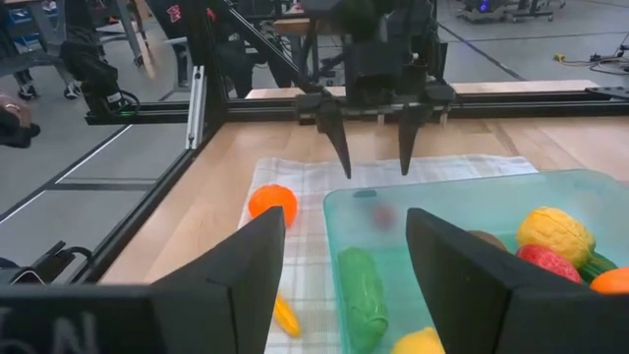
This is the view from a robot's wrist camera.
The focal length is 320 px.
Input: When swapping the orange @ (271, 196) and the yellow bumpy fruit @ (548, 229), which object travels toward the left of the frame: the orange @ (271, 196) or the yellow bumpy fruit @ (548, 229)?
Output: the yellow bumpy fruit
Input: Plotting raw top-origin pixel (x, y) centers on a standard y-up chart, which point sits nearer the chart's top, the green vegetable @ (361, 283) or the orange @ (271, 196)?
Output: the green vegetable
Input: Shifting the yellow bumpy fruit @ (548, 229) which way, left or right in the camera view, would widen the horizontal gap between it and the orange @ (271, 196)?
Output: right
